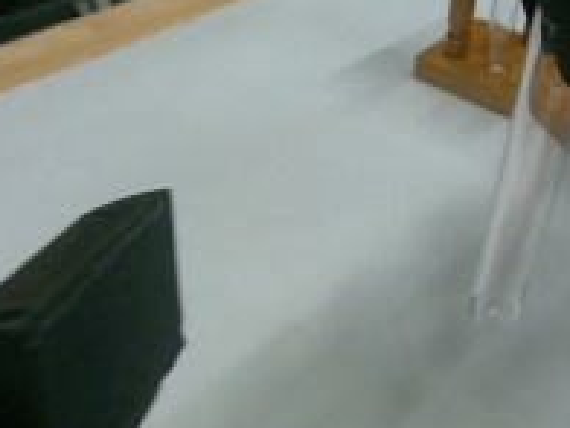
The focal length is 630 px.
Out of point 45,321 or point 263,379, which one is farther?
point 263,379

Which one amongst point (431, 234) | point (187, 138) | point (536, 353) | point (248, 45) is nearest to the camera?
point (536, 353)

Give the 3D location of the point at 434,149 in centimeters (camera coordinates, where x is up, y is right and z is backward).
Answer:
(3.3, 7.8, -31.9)

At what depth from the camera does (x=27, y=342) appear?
67 millimetres

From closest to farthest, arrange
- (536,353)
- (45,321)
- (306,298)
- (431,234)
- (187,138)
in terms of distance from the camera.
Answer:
1. (45,321)
2. (536,353)
3. (306,298)
4. (431,234)
5. (187,138)

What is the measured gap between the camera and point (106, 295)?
0.261 feet

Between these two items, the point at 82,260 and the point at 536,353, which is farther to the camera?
the point at 536,353

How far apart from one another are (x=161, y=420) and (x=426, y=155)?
178 millimetres

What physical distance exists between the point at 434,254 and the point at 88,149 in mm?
185

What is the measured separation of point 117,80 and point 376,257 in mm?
206

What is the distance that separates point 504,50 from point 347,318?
19.8 cm

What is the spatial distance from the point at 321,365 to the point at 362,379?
0.052ft

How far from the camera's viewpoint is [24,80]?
43.5 centimetres

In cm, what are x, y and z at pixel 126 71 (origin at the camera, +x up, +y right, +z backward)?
(8.6, -9.3, -39.6)

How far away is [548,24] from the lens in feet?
0.350

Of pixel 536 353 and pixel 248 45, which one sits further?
pixel 248 45

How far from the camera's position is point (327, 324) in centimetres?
24.4

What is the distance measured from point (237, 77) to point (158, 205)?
29.9cm

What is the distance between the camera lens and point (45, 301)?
7.1 cm

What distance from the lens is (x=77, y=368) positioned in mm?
73

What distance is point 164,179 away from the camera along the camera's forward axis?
0.316 meters

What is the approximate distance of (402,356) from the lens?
0.755 ft

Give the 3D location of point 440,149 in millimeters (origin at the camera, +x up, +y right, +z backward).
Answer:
(33, 81, -318)
